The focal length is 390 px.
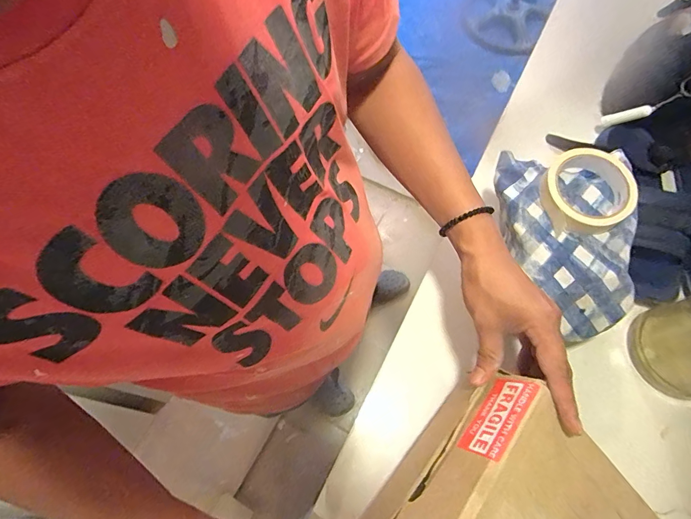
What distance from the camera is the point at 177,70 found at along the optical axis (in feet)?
0.615

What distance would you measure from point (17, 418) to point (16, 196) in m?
0.239

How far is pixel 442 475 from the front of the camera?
0.333 metres

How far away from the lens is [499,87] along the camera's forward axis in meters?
1.983

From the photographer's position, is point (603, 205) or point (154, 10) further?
point (603, 205)

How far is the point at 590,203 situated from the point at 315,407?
1126mm

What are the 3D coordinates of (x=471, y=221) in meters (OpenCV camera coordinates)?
(0.123, -0.037, 0.378)

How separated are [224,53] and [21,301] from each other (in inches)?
6.16

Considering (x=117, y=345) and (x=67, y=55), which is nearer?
(x=67, y=55)

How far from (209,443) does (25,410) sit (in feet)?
3.721

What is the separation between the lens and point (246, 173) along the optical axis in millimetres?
249

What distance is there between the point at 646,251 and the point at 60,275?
0.614 m

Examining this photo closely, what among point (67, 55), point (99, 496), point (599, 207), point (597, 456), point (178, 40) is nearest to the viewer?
point (67, 55)

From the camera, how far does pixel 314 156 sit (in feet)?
0.975

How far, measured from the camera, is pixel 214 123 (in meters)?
0.215

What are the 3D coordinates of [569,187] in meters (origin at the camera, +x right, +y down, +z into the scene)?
(0.274, -0.088, 0.472)

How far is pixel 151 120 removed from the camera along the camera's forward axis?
18.8cm

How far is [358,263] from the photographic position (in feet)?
1.211

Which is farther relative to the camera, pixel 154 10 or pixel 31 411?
pixel 31 411

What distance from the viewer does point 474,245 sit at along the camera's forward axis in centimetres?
37.1

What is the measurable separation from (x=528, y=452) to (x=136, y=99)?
35.8 centimetres

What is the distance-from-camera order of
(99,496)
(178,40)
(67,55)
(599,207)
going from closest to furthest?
(67,55)
(178,40)
(99,496)
(599,207)

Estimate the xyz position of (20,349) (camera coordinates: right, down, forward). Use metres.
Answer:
(-0.167, 0.046, 0.205)
